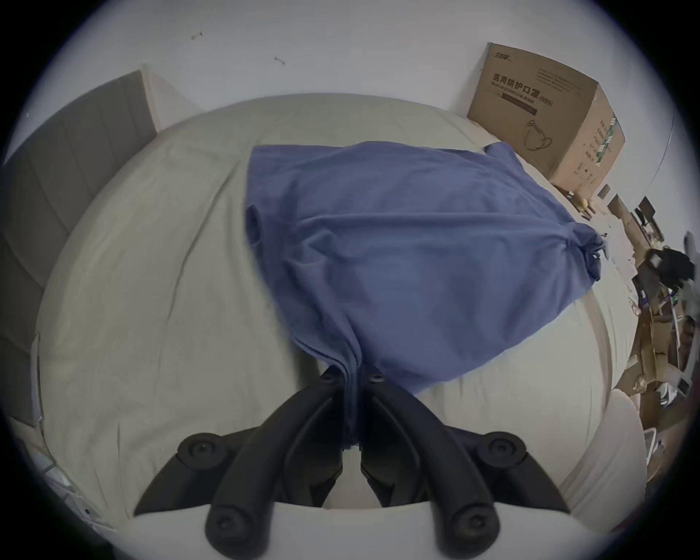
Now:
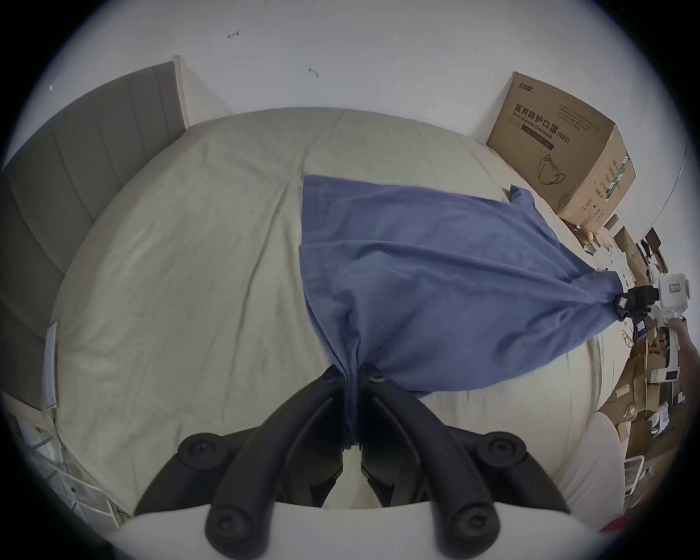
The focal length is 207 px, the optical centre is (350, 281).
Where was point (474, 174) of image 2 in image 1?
[453, 138]
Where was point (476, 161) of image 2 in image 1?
[455, 128]
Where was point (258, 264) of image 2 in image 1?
[196, 240]
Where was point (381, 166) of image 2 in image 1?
[345, 133]
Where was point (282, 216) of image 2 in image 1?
[228, 190]
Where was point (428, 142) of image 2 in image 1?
[401, 112]
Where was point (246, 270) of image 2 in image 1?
[184, 249]
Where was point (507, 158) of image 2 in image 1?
[489, 127]
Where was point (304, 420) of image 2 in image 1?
on the gripper
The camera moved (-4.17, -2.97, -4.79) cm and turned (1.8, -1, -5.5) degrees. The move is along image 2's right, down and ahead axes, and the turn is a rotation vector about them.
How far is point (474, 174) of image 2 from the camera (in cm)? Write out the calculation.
Same point in image 1: (453, 138)
Lens distortion: too large to triangulate
Depth by eye ≈ 45.7 cm
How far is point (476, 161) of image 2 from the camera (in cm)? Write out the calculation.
Same point in image 1: (455, 128)
Lens distortion: too large to triangulate
Depth by eye ≈ 53.6 cm
